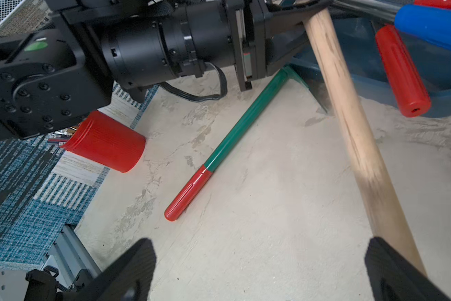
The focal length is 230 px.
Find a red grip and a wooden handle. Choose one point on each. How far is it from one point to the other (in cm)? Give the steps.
Red grip: at (413, 100), depth ≈ 21.3 cm
Wooden handle: at (388, 222), depth ≈ 14.7 cm
Difference across the image ≈ 9.8 cm
Depth difference = 21.3 - 14.7 = 6.6 cm
Distance = sqrt(difference across the image^2 + depth difference^2) = sqrt(9.8^2 + 6.6^2) = 11.8 cm
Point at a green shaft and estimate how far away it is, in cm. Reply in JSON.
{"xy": [255, 109], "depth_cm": 44.6}
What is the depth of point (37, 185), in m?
0.614
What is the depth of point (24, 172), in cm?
59.2
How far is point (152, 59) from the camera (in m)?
0.186
